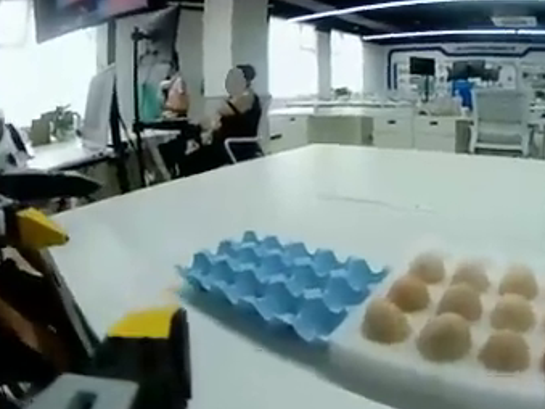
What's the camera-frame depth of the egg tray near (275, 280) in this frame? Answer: 0.36 m.
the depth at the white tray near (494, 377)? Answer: 0.19 m.
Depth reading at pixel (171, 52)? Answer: 1.81 m.
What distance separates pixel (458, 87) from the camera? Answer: 3.11 m.
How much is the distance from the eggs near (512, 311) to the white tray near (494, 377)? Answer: 0.07 m.
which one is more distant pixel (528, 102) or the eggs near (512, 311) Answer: Pixel (528, 102).
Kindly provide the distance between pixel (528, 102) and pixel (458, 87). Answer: 1.26 m.
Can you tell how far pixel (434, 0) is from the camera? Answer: 4.04 m.
